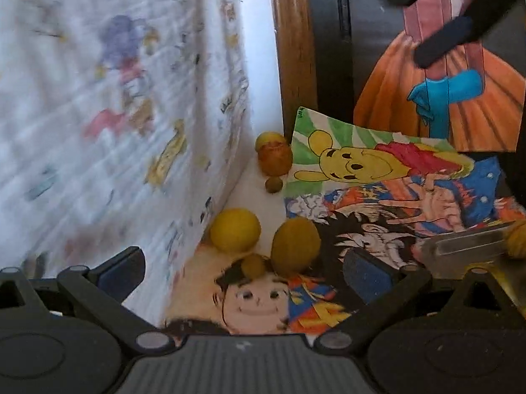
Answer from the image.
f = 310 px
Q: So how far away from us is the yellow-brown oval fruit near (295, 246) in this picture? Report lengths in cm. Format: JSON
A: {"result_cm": 32.3}
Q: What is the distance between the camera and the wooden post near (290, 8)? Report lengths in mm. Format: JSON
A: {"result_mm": 548}
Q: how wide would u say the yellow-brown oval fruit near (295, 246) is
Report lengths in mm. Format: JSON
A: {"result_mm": 69}
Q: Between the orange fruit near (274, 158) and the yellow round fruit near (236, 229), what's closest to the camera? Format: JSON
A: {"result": "yellow round fruit"}
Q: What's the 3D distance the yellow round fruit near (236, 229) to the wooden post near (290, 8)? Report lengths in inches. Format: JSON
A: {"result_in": 17.4}
